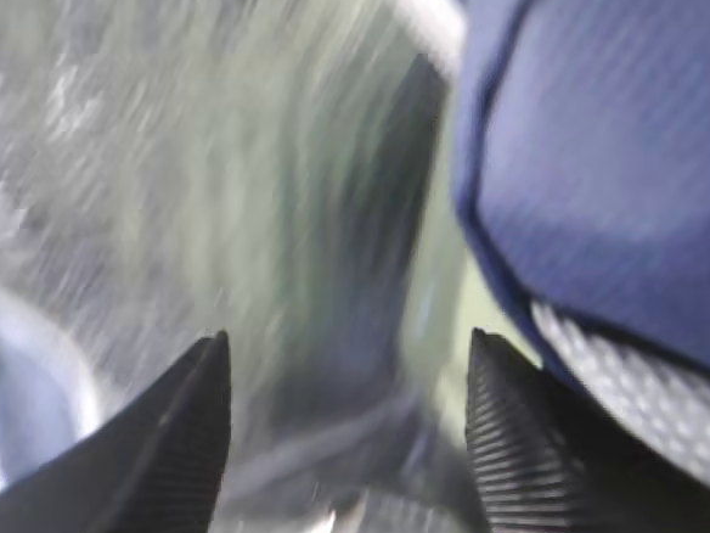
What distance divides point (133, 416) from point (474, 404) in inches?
2.47

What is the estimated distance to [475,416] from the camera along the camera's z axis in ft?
0.379

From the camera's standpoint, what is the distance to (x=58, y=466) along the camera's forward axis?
74mm

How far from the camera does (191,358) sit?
10.4 centimetres

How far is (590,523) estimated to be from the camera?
0.223ft

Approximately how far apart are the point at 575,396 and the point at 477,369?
25 mm

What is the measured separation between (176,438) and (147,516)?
0.043 feet

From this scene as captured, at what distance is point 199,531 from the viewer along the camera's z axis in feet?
0.335

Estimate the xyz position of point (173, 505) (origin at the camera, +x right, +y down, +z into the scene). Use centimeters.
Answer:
(-2.6, 3.4, 8.7)

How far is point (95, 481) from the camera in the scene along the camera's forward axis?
0.071m

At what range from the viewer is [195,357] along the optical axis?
10.4 centimetres

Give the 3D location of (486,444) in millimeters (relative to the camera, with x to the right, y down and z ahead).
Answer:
(24, 32, 109)

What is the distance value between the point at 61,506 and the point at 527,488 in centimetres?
6.3

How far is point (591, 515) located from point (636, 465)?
0.036 ft

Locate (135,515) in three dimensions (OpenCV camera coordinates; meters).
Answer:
(-0.026, 0.029, 0.072)

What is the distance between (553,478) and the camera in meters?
0.079

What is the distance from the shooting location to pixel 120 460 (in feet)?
0.246
